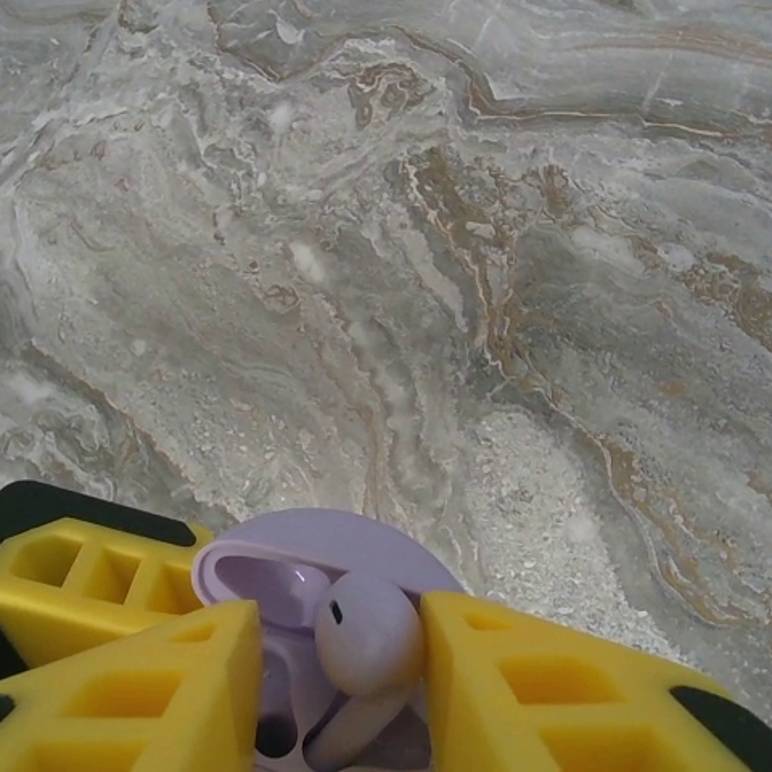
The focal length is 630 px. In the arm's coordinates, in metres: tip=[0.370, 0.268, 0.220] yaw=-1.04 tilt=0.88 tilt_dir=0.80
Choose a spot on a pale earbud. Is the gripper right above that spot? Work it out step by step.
Pale earbud: at (370, 652)
Going straight down, the gripper lands at: (339, 624)
Gap right in the picture ≈ 0.006 m
Gap up in the picture ≈ -0.004 m
Picture right, in the arm's axes = (cos(yaw), sin(yaw)) = (cos(-1.04), sin(-1.04)) = (0.506, -0.862)
Picture up, in the arm's axes = (-sin(yaw), cos(yaw)) = (0.862, 0.506)
Move = gap right × picture right + gap up × picture up = 0.006 × (0.506, -0.862) + (-0.004) × (0.862, 0.506) = (0.000, -0.007) m
Goal = tip + move = (0.370, 0.268) + (0.000, -0.007) = (0.370, 0.261) m
Distance to move = √(0.000² + (-0.007)²) = 0.007 m
Lined up (within 0.02 m)? 0.007 < 0.02, so yes
